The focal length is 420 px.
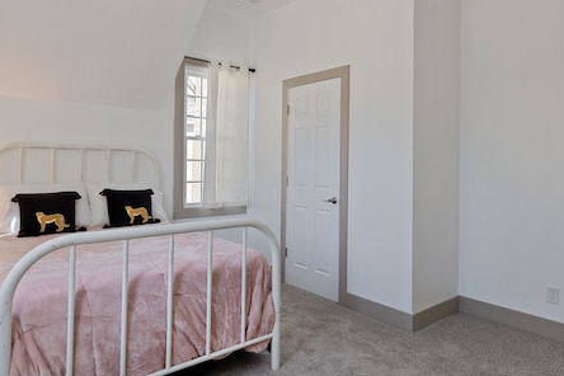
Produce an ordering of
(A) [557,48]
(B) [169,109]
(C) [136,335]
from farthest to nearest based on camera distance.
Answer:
(B) [169,109]
(A) [557,48]
(C) [136,335]

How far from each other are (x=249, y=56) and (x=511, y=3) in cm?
257

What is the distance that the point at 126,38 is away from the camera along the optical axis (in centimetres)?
341

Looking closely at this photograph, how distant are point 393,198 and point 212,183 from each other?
6.17 ft

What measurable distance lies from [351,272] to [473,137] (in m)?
1.47

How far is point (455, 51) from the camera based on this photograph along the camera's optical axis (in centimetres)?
326

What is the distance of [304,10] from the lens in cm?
381

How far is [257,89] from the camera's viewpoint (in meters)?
4.42

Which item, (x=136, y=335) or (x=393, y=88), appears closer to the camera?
(x=136, y=335)

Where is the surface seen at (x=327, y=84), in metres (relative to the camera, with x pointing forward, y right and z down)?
(3.63, 0.40, -0.92)

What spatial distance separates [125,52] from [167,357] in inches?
99.1

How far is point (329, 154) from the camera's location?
364cm

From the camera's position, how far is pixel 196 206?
4254mm

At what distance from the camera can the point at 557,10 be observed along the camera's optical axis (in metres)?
2.74

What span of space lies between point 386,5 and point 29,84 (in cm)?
285

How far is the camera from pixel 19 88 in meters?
3.35

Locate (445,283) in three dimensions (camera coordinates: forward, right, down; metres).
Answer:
(3.30, 1.29, 0.75)

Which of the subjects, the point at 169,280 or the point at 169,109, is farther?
the point at 169,109

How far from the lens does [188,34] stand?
11.7ft

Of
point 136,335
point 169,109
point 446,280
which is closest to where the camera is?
point 136,335

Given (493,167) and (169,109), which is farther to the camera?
(169,109)

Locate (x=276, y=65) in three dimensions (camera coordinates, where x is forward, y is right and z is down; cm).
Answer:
(416, -6, -124)

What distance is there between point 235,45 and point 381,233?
2.51m
